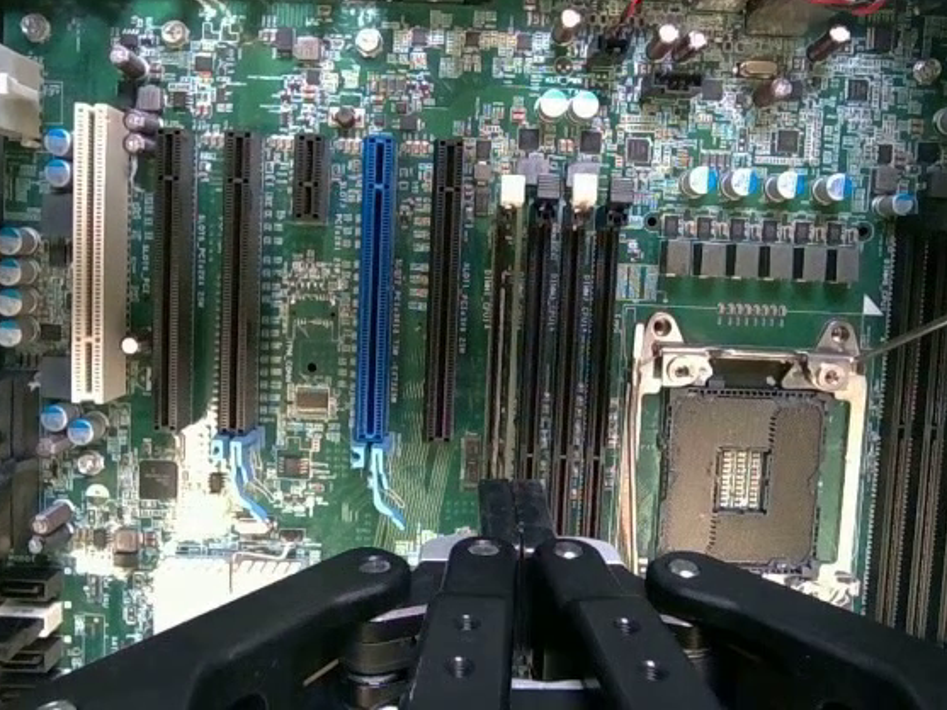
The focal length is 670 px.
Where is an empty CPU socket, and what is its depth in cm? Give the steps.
Location: (747, 473)
Endpoints: (664, 469), (816, 482)
Apparent span = √((816 - 664)² + (482 - 469)²) = 153 px
True span ≈ 4.9 cm
Depth = focal length × true span / apparent span = 670 × 4.9 / 153 = 21.5 cm
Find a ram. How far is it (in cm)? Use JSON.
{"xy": [510, 320], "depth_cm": 20.2}
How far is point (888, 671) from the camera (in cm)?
7.7
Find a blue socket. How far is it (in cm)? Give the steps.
Location: (373, 286)
Endpoints: (370, 444), (381, 135)
Apparent span = √((381 - 370)² + (444 - 135)²) = 309 px
True span ≈ 8.9 cm
Depth = focal length × true span / apparent span = 670 × 8.9 / 309 = 19.3 cm
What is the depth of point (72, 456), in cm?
20.4
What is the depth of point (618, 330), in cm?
20.5
